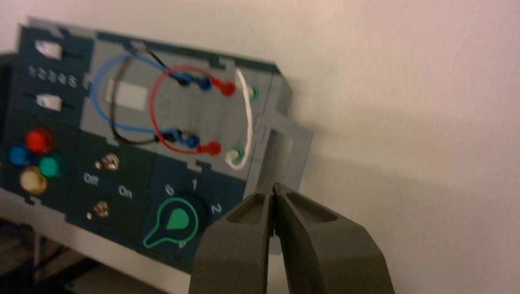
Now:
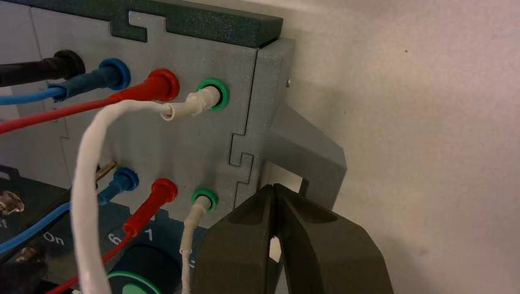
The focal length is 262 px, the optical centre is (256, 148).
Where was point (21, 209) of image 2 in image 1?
[115, 167]
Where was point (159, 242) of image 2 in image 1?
[200, 189]
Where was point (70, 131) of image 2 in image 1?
[171, 113]
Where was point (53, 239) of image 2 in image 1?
[125, 193]
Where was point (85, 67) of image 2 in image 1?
[192, 79]
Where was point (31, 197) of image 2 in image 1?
[126, 159]
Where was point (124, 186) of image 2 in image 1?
[193, 140]
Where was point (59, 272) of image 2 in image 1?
[115, 226]
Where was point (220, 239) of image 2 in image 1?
on the gripper
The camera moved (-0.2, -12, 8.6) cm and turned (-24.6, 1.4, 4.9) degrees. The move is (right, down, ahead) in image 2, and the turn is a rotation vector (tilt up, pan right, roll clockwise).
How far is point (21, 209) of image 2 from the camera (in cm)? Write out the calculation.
In image 1: (115, 167)
Lens distortion: small
With the camera's turn undone = (115, 167) rotated by (24.6, -1.4, -4.9) degrees = (96, 64)
Shift in y = 64 - 209 = -145 px
Pixels from centre = 64 - 148 = -84 px
Depth = (focal length * move down - pixels from centre * move ahead) / shift = (262 * (-12) - (-84) * 8.6) / (-145) = (-3144 - (-722.4)) / (-145) = -2421.6 / (-145) = 16.7 cm
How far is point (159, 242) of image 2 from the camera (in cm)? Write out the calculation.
In image 1: (200, 189)
Lens distortion: small
With the camera's turn undone = (200, 189) rotated by (24.6, -1.4, -4.9) degrees = (191, 80)
Shift in y = 80 - 242 = -162 px
Pixels from centre = 80 - 148 = -68 px
Depth = (focal length * move down - pixels from centre * move ahead) / shift = (262 * (-12) - (-68) * 8.6) / (-162) = (-3144 - (-584.8)) / (-162) = -2559.2 / (-162) = 15.8 cm
